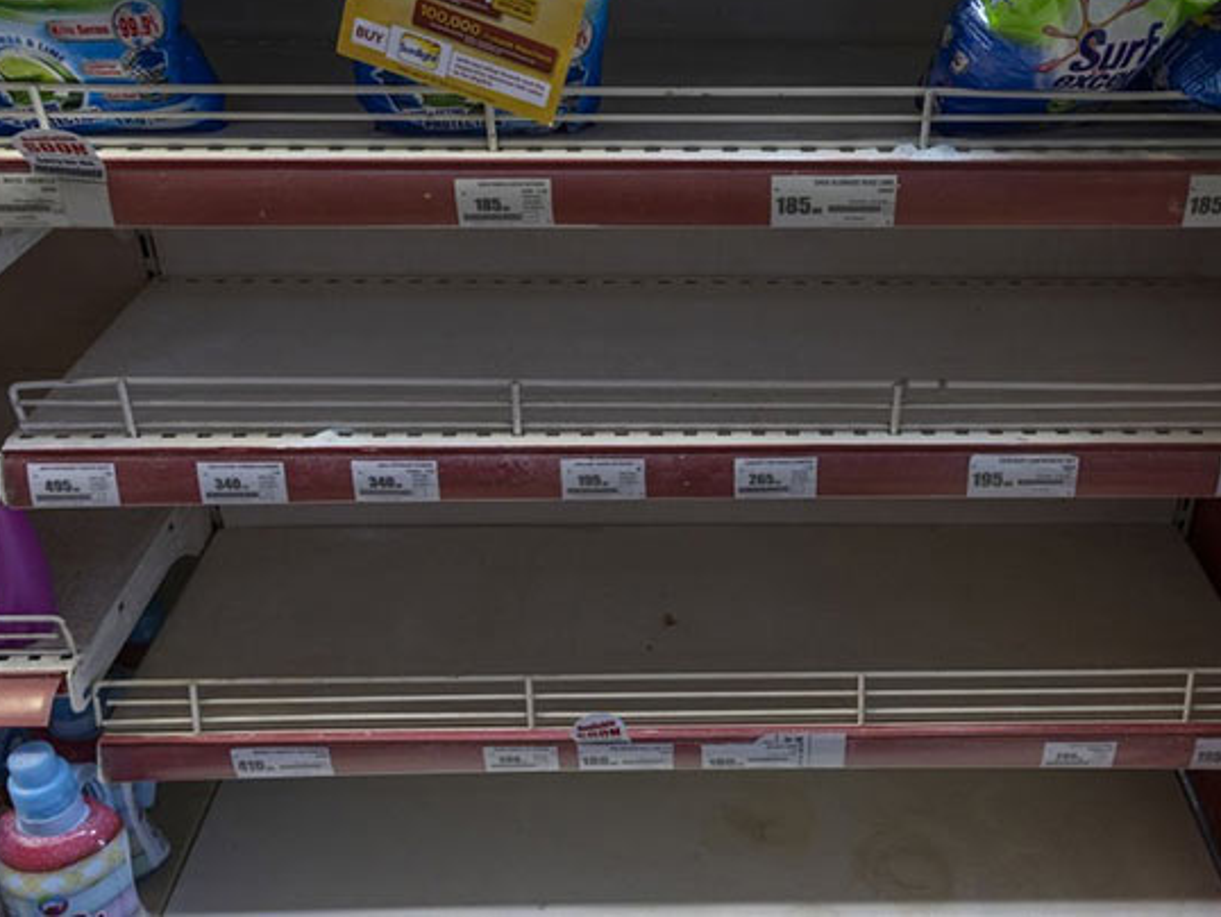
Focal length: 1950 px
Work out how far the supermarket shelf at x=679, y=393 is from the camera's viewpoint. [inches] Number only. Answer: 56.8
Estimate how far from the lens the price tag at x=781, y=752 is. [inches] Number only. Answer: 59.2
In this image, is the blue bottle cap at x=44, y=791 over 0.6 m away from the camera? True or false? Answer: True.
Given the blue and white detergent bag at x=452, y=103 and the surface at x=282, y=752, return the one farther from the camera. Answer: surface at x=282, y=752
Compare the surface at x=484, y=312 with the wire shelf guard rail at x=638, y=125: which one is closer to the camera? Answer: wire shelf guard rail at x=638, y=125
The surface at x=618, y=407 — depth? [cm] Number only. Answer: 142.3
